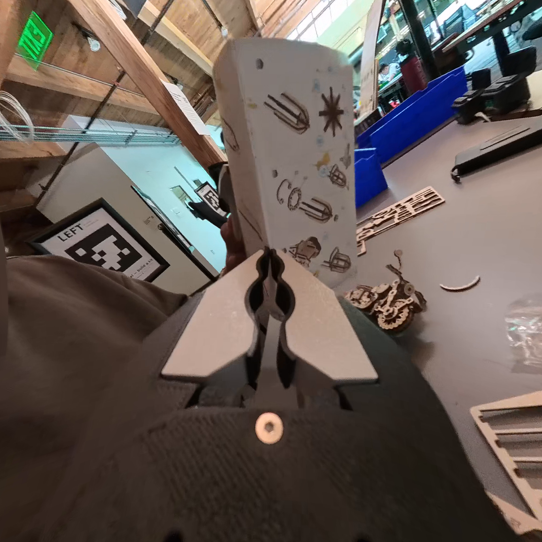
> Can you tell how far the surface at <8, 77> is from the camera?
Its depth is about 221.0 centimetres.
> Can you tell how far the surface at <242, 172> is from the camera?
Its depth is about 14.2 centimetres.
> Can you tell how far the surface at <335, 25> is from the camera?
Its depth is about 491.2 centimetres.
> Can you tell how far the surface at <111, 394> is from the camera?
Its depth is about 6.1 centimetres.
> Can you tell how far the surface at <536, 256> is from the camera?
Its depth is about 22.1 centimetres.
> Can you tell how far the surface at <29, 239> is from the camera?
Its depth is about 64.3 centimetres.
